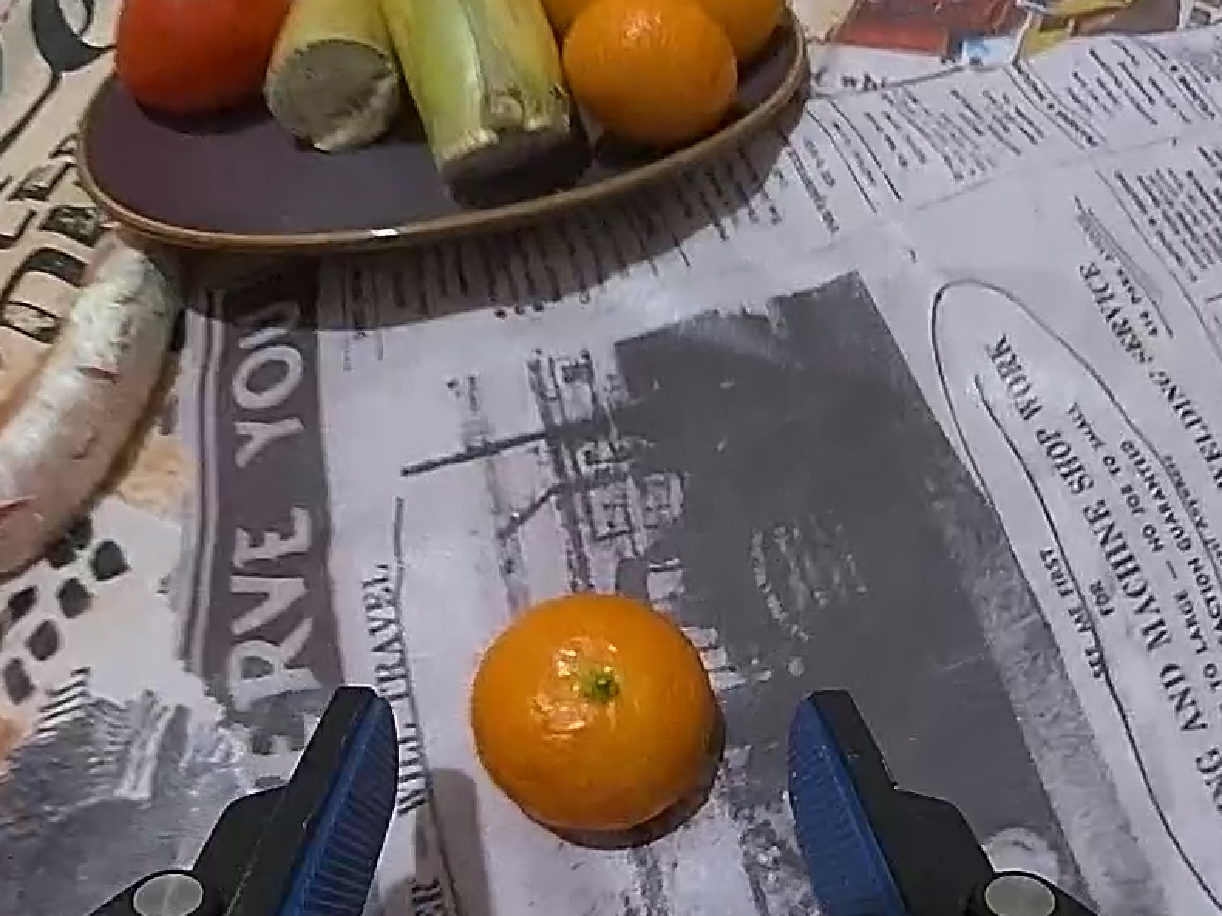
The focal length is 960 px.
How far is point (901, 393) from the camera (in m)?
0.17
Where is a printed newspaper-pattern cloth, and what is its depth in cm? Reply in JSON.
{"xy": [1153, 420], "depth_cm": 15.6}
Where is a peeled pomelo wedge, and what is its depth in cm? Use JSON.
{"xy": [56, 420], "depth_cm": 16.7}
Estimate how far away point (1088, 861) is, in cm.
11.8
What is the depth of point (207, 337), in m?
0.20
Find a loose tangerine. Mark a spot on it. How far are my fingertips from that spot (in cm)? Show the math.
Where the fingertips would meet: pixel (593, 747), depth ≈ 12.9 cm
Loose tangerine: pixel (592, 714), depth ≈ 12.2 cm
Forward = object depth - fingertip depth = 12.2 - 12.9 = -0.7 cm
Right of the fingertips ≈ 0.0 cm
Down from the fingertips ≈ -0.6 cm
Total distance = √(forward² + right² + down²) = √((-0.7)² + 0.0² + (-0.6)²) = 0.9 cm
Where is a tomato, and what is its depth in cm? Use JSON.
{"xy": [203, 27], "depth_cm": 21.3}
